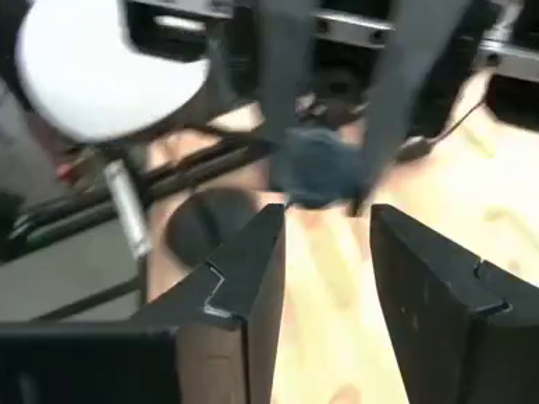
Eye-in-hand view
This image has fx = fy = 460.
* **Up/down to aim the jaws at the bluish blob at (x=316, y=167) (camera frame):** Up
